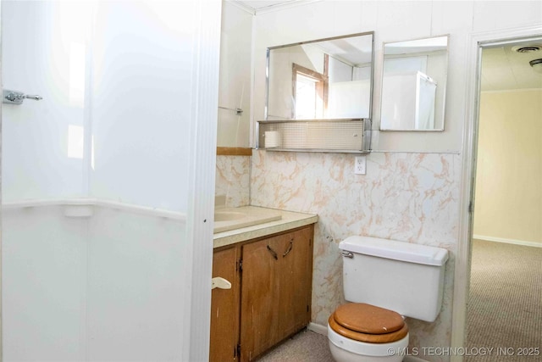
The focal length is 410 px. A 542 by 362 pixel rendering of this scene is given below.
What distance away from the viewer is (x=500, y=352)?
2.43 metres

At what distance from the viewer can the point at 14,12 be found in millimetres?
1582

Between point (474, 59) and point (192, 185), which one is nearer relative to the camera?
point (192, 185)

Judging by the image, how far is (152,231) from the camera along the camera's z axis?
155 centimetres

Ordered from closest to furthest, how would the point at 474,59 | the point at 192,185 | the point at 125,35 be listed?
1. the point at 192,185
2. the point at 125,35
3. the point at 474,59

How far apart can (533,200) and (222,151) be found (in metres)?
4.58

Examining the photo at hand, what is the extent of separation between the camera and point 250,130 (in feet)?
9.35

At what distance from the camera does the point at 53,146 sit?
1747 millimetres

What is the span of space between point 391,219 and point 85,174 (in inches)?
63.7

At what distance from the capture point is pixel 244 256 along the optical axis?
2.04 m

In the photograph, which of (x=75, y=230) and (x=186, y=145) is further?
(x=75, y=230)

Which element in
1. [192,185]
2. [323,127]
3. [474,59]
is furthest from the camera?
[323,127]

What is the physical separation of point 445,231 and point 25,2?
86.9 inches

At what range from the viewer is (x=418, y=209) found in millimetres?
2248

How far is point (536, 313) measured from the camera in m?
3.08

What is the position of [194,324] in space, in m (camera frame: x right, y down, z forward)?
(-0.27, 0.50, 1.42)

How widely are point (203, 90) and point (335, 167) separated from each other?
131cm

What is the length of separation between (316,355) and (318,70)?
67.0 inches

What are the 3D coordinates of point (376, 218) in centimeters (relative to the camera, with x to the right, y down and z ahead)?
(62, 22, 239)

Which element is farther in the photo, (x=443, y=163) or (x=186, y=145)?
(x=443, y=163)

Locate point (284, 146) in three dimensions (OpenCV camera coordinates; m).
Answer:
(0.09, -0.23, 2.65)

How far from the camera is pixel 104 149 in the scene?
1.75m

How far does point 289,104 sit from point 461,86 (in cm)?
104
